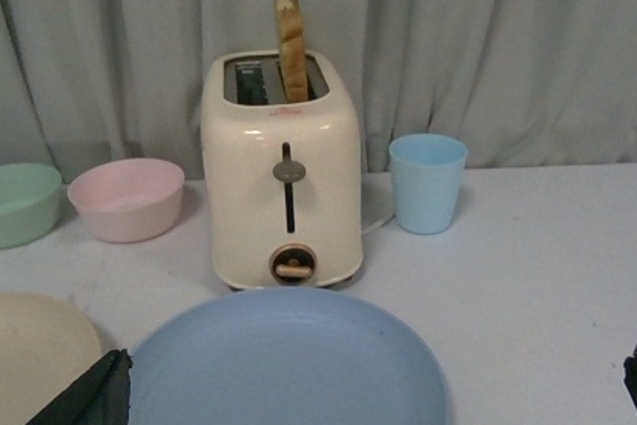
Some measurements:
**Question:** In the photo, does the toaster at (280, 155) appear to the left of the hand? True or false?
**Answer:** True.

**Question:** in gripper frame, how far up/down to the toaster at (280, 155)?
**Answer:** Go 0.120 m down.

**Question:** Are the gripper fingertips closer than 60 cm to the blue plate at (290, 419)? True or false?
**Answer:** True.

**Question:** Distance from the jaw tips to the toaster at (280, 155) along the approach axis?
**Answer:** About 0.341 m along the axis.

